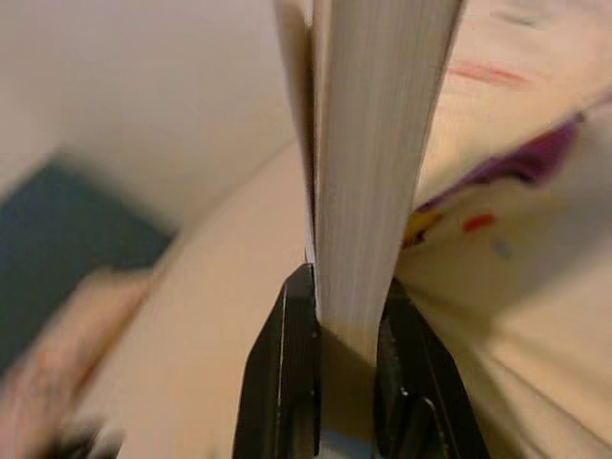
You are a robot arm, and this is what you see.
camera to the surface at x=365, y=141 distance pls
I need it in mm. About 60 millimetres.
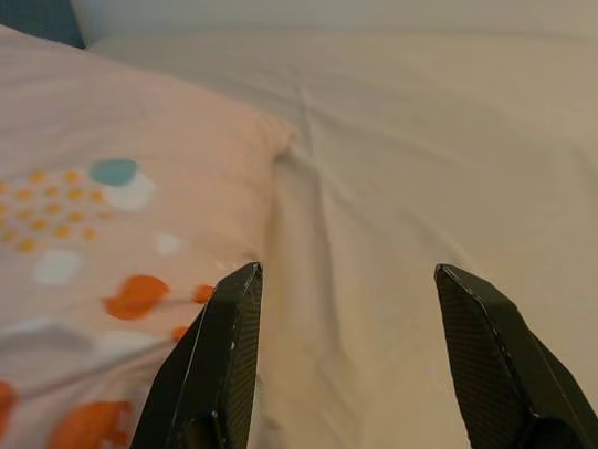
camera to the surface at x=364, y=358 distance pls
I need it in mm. About 320 millimetres.
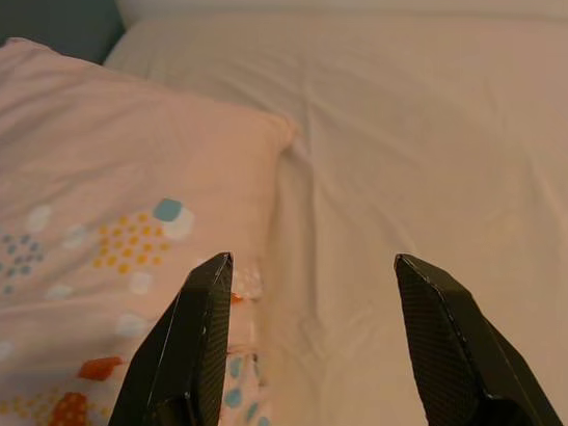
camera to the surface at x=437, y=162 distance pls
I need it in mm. About 560 millimetres.
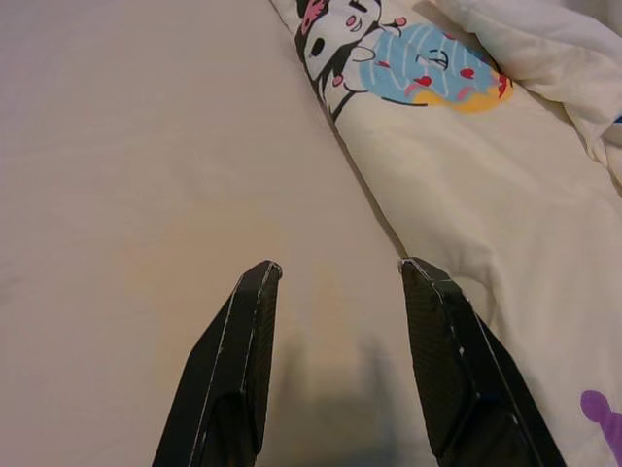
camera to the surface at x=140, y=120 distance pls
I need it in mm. About 369 millimetres.
